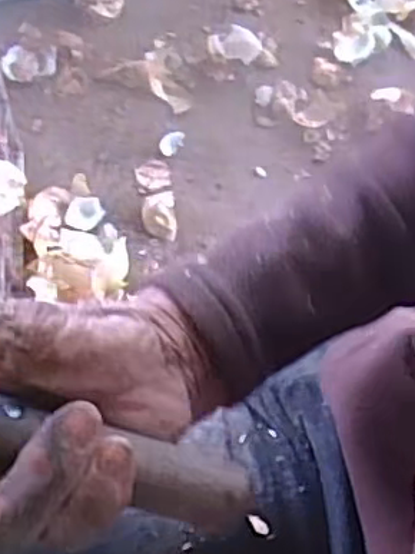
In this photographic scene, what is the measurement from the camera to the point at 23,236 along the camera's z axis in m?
0.918

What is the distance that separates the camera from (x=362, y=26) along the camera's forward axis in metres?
1.105

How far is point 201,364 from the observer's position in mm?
298

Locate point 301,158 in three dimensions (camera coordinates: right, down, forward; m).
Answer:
(0.116, -0.149, 1.005)

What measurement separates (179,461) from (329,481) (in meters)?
0.160

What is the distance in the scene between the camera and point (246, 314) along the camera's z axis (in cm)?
30.6

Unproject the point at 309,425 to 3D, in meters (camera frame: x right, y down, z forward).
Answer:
(0.053, 0.077, 0.426)

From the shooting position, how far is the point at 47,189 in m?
0.945

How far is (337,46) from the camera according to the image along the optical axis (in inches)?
42.45

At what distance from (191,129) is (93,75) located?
163mm

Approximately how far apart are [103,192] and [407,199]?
664 mm

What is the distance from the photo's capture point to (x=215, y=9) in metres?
1.117

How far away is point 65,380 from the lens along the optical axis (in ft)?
0.860

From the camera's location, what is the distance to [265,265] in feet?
1.009

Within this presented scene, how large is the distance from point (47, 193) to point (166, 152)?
16.3cm

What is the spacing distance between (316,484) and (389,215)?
0.157m

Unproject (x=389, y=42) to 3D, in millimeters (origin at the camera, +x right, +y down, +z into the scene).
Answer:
(242, -313, 1073)

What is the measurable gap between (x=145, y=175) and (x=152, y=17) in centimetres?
25.8

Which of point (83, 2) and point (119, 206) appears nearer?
point (119, 206)
